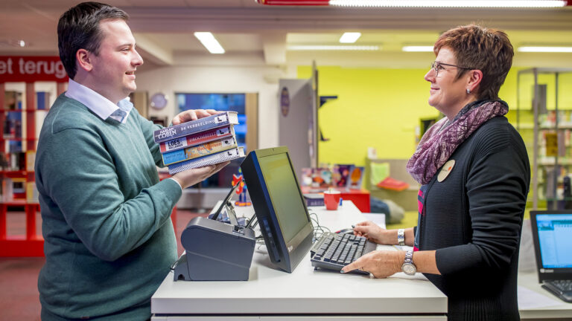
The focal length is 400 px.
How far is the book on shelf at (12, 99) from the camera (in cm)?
520.3
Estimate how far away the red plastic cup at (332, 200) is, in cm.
250.0
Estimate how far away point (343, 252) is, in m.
1.417
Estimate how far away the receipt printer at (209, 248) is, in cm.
117.9
